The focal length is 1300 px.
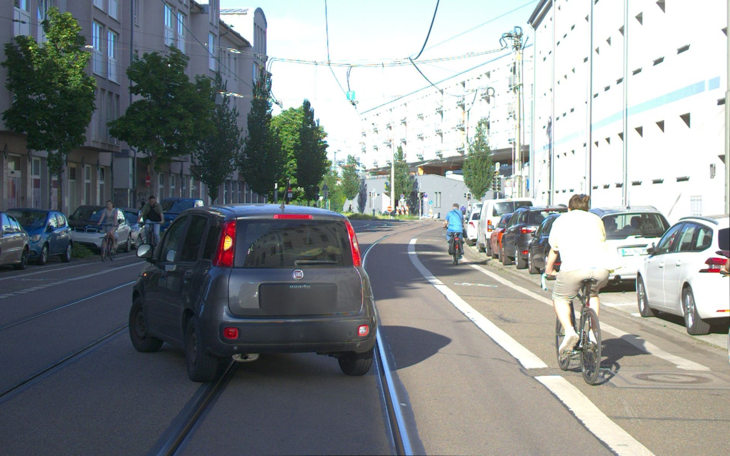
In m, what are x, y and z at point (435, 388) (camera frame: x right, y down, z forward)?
(0.62, 1.41, 11.14)

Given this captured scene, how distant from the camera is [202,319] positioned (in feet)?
36.5

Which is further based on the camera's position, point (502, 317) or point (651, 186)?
point (651, 186)

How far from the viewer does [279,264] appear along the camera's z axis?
10.7 m

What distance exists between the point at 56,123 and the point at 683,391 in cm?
3190

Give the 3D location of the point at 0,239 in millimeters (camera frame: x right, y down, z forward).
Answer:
(-8036, 353, 28895)

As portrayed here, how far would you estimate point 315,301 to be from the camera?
420 inches

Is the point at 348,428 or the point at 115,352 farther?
the point at 115,352

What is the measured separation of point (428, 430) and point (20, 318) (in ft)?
31.5

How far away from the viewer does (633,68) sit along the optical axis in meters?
38.7

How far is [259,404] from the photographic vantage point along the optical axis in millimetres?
10140

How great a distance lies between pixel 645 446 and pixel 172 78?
47.4 metres

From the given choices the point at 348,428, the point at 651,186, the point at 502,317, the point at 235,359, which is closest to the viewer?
the point at 348,428

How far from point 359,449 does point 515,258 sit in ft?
93.9

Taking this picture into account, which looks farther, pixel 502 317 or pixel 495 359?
pixel 502 317

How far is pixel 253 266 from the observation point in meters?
10.6

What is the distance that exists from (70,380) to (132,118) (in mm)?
43407

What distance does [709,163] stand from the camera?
2942 centimetres

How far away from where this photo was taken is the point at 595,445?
28.2 feet

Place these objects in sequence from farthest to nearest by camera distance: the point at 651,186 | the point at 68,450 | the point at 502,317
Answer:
the point at 651,186 > the point at 502,317 > the point at 68,450

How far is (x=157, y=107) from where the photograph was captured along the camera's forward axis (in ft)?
181

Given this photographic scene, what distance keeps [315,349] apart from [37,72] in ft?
103

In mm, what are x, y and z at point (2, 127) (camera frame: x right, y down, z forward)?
(-11368, -3007, 41084)
